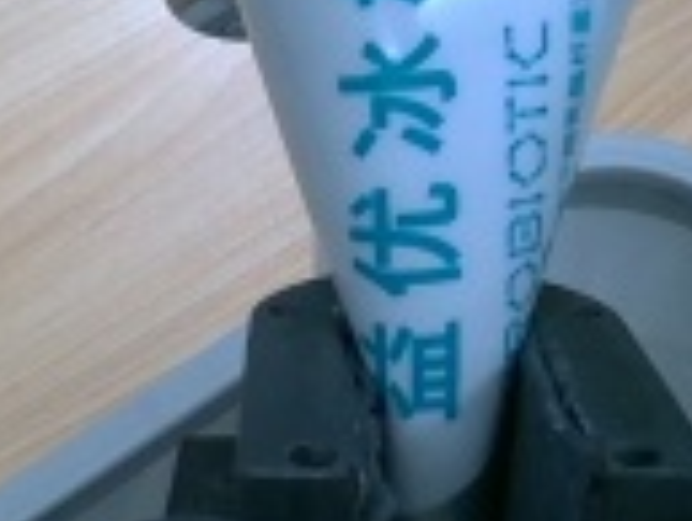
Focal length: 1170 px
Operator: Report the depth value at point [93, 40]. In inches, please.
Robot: ~13.0in
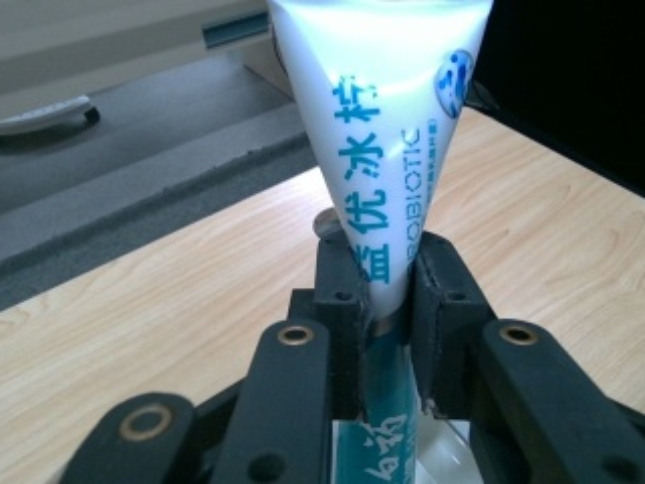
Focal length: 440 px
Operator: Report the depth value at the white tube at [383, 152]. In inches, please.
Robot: ~3.0in
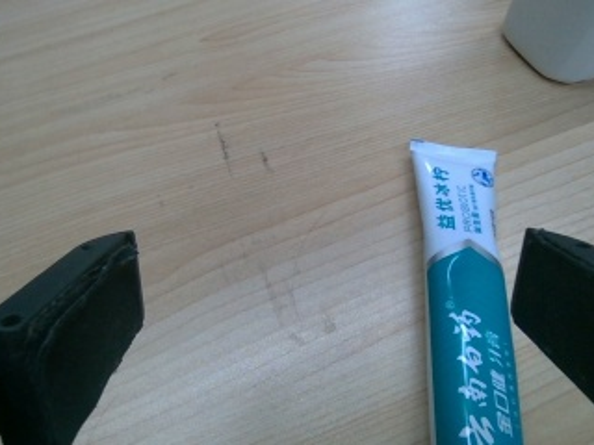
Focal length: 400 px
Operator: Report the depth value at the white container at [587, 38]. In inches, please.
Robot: ~8.7in
